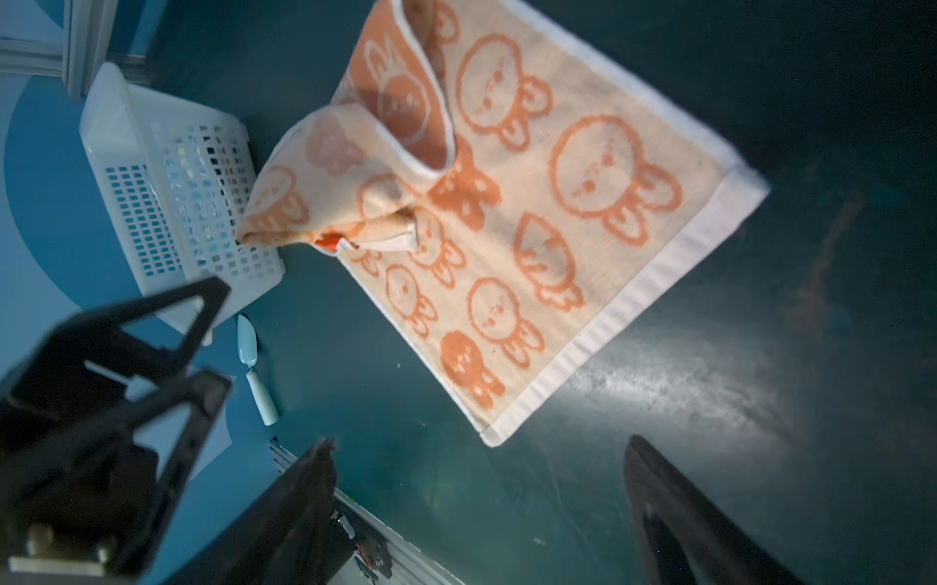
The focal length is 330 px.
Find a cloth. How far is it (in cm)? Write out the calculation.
Pixel: (509, 187)
Edge pixels: (344, 75), (635, 317)
Size in the image = sqrt((635 - 344)^2 + (317 - 75)^2) = 378 px
True size ≈ 25.1 cm
Depth = focal length * true size / size in the image = 330 * 25.1 / 378 = 21.9 cm
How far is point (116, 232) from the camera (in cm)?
55.5
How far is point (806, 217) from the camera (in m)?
0.13
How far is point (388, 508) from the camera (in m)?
0.45
